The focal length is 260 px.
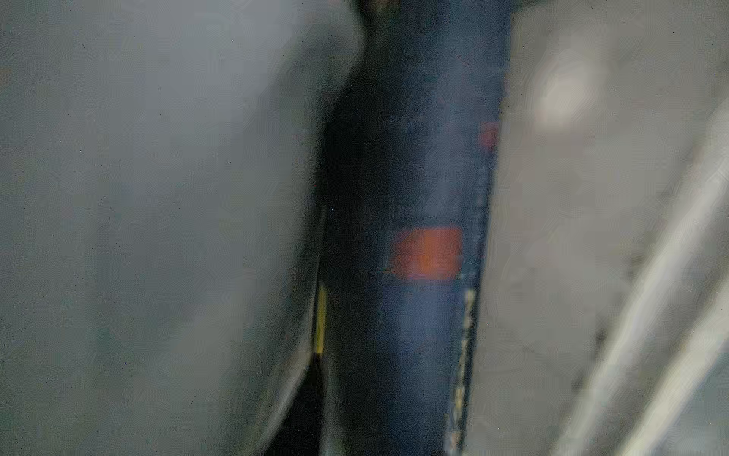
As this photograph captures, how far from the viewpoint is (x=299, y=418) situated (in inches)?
2.64

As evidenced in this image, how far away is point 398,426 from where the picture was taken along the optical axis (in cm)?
6.9

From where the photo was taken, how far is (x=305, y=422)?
6.9 centimetres

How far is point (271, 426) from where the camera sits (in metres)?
0.121

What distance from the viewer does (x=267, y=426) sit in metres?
0.121

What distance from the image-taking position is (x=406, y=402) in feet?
0.231
